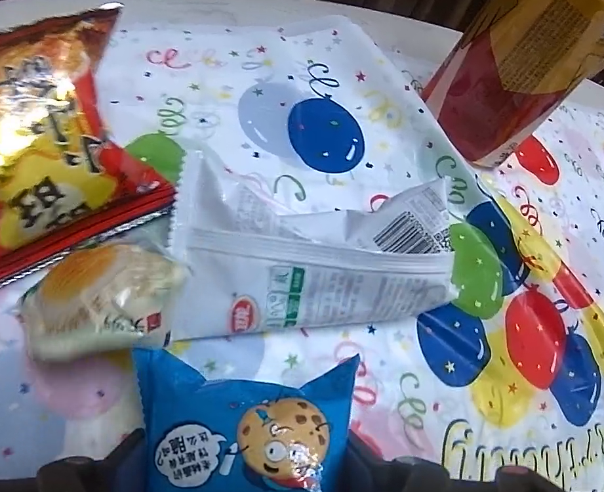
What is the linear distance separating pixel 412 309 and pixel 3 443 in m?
0.173

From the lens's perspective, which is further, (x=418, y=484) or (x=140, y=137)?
(x=140, y=137)

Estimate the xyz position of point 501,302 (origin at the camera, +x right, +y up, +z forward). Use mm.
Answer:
(106, -26, 242)

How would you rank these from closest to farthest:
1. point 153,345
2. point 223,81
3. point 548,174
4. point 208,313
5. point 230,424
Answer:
1. point 230,424
2. point 153,345
3. point 208,313
4. point 223,81
5. point 548,174

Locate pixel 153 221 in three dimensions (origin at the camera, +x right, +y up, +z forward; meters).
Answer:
(-0.064, 0.012, 0.206)

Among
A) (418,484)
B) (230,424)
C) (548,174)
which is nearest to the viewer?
(418,484)

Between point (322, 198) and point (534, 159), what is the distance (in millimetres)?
174

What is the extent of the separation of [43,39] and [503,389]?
252mm

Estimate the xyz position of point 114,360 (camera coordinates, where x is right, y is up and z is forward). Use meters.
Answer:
(-0.072, -0.043, 0.174)

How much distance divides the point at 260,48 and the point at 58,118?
0.154 metres

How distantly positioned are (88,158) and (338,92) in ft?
0.522

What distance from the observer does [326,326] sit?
0.197 metres

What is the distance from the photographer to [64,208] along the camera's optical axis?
6.66 inches

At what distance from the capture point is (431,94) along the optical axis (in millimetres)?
277

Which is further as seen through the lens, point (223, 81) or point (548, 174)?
point (548, 174)

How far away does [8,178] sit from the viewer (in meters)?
0.149

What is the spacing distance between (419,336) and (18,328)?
0.174 m

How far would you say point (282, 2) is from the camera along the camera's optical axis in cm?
30.9

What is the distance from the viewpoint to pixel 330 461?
12.5 centimetres

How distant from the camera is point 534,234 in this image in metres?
0.262

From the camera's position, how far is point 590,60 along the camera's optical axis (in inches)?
8.07

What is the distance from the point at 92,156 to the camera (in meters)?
0.166

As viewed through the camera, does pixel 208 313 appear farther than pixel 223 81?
No
